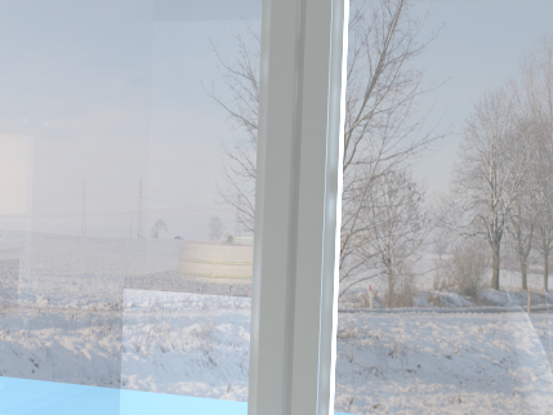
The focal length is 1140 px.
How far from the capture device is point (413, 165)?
9.26 feet

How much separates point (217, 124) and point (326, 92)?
11.9 inches

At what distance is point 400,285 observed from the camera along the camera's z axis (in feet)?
9.29

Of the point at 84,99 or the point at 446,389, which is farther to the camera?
the point at 84,99

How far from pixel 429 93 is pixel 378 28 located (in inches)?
8.0

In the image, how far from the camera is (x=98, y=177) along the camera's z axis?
3034 millimetres

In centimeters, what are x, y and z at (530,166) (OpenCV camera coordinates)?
(59, -9, 275)

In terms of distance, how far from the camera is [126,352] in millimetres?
3015

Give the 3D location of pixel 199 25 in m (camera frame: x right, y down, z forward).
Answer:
(-0.20, -0.47, 2.96)

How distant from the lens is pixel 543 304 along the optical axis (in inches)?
108

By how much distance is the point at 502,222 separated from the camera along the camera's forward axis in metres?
2.77

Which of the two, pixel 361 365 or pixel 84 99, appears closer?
pixel 361 365

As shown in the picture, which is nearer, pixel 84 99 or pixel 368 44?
pixel 368 44

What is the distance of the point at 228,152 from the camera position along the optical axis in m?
2.94

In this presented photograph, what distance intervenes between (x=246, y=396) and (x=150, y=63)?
0.90 m

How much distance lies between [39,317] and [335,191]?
894mm

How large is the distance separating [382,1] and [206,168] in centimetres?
60

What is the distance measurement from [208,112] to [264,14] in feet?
0.95

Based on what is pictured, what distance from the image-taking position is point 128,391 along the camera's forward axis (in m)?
3.02

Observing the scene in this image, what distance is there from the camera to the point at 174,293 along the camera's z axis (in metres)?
2.98

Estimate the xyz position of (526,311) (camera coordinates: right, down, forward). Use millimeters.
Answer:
(579, 243, 2757)
